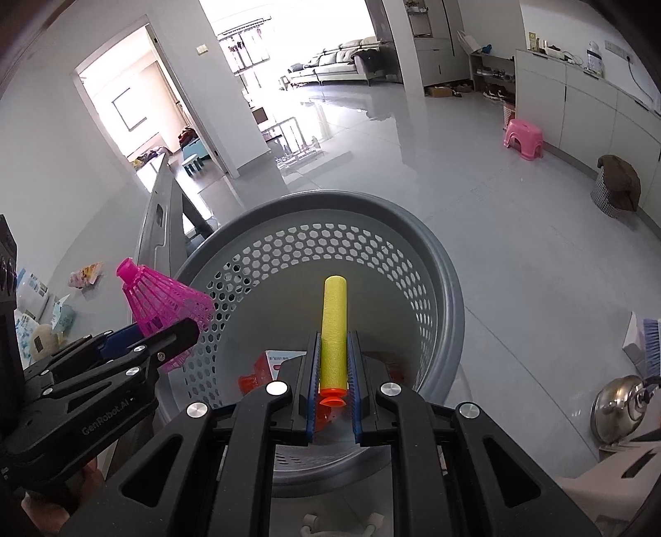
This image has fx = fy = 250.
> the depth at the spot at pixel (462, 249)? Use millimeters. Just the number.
1015
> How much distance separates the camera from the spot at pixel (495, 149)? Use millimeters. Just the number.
1403
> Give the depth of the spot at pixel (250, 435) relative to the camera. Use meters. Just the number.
0.056
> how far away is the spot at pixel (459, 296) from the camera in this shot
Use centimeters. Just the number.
14.3
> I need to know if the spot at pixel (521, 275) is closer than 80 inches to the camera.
yes
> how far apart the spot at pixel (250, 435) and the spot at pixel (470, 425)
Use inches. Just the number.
2.4
